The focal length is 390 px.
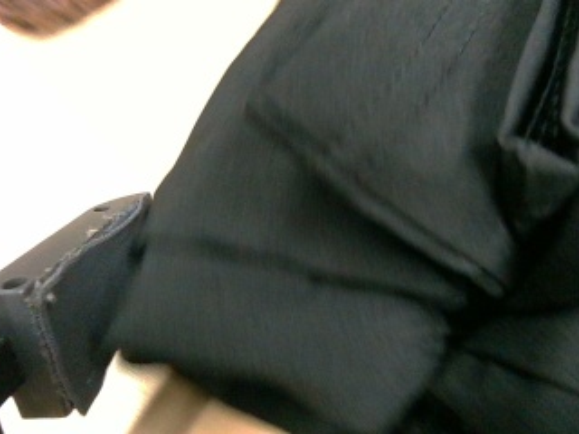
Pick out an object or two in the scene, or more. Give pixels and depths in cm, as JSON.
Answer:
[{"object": "dark cloth", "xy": [377, 226], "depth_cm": 10.0}]

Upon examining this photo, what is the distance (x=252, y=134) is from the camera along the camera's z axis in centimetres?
10.6

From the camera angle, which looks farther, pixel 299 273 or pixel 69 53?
pixel 69 53

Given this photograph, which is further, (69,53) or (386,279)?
(69,53)

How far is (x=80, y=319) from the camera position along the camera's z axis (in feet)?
0.23

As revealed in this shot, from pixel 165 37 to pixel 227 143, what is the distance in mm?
53

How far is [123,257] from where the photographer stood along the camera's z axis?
0.08 meters

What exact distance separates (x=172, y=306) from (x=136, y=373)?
1.5cm

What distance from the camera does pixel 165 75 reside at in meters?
0.12

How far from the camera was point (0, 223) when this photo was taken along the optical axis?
0.10 meters

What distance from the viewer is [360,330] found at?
8.9cm

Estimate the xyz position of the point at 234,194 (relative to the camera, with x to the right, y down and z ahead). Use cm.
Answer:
(-1.3, -0.5, 9.7)

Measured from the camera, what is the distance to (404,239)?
0.10 m

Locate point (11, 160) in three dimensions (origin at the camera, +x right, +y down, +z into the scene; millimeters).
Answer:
(-74, -15, 112)

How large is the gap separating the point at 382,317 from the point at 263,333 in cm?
2.8

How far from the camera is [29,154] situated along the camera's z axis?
11.3cm
